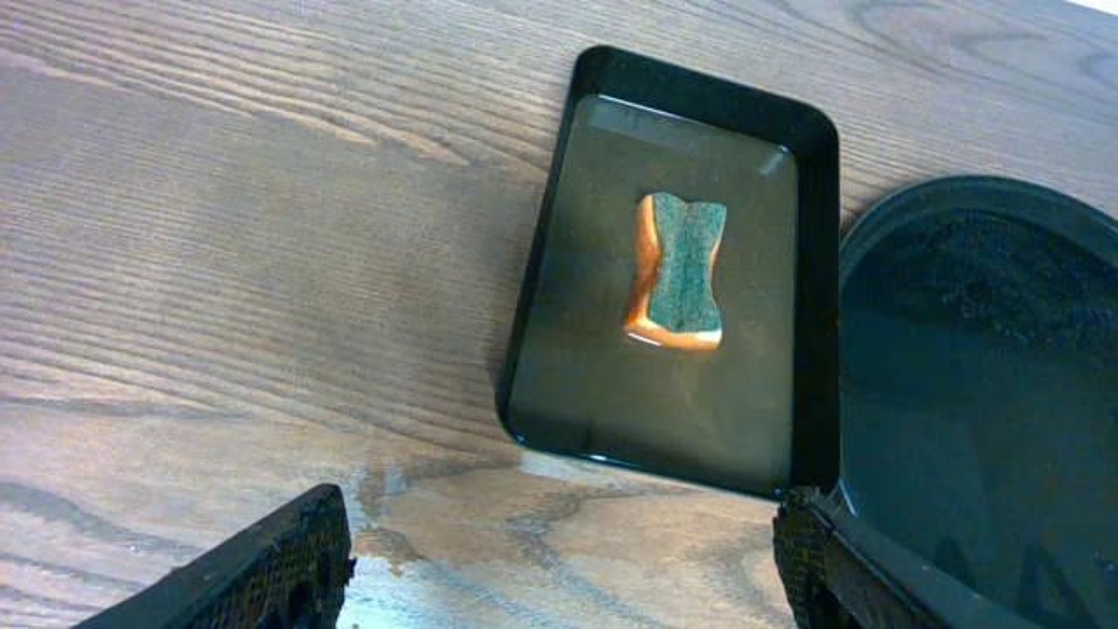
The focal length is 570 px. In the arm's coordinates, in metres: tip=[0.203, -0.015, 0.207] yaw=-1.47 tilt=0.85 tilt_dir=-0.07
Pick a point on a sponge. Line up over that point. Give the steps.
Sponge: pixel (673, 320)
Going straight down, the gripper lands at: (481, 533)
Offset right in the image: about 0.100 m
Offset up in the image: about 0.114 m
Image right, in the arm's axes = (cos(yaw), sin(yaw)) = (cos(-1.47), sin(-1.47)) = (0.101, -0.995)
Image up, in the arm's axes = (-sin(yaw), cos(yaw)) = (0.995, 0.101)
Move = offset right * image right + offset up * image up = 0.100 * (0.101, -0.995) + 0.114 * (0.995, 0.101) = (0.124, -0.088) m
Goal = tip + move = (0.203, -0.015) + (0.124, -0.088) = (0.327, -0.103) m
Distance to move = sqrt(0.124^2 + (-0.088)^2) = 0.152 m
Already lined up (within 0.02 m)? 0.152 >= 0.02, so no
